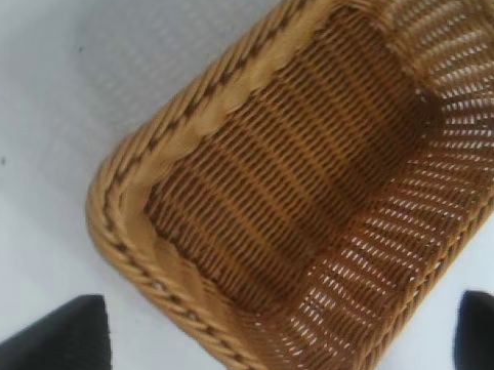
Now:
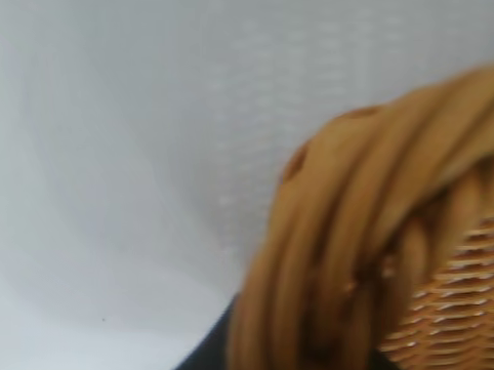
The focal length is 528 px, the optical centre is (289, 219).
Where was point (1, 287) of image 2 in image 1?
[43, 243]
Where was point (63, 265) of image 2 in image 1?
[80, 227]
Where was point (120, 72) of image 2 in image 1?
[109, 108]
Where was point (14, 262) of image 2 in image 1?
[51, 226]
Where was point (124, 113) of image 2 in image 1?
[112, 130]
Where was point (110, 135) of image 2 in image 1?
[105, 143]
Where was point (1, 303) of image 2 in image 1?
[43, 255]
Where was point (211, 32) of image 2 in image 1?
[156, 85]
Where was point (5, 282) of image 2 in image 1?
[45, 240]
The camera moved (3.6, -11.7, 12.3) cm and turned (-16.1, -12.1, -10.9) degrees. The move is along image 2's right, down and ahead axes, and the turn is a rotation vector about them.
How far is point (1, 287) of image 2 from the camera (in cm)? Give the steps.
Match in image 1: (43, 243)
Lens distortion: small
Without the rotation = (43, 243) rotated by (16.1, 12.1, 10.9) degrees = (176, 61)
Shift in y = 61 - 287 = -226 px
Pixels from centre = 61 - 219 = -158 px
Depth = (focal length × move down - pixels from centre × move ahead) / shift = (528 × (-11.7) - (-158) × 12.3) / (-226) = (-6177.6 - (-1943.4)) / (-226) = -4234.2 / (-226) = 18.7 cm
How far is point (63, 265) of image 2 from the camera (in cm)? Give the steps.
Match in image 1: (80, 227)
Lens distortion: small
Without the rotation = (80, 227) rotated by (16.1, 12.1, 10.9) degrees = (211, 50)
Shift in y = 50 - 265 = -215 px
Pixels from centre = 50 - 219 = -169 px
Depth = (focal length × move down - pixels from centre × move ahead) / shift = (528 × (-11.7) - (-169) × 12.3) / (-215) = (-6177.6 - (-2078.7)) / (-215) = -4098.9 / (-215) = 19.1 cm
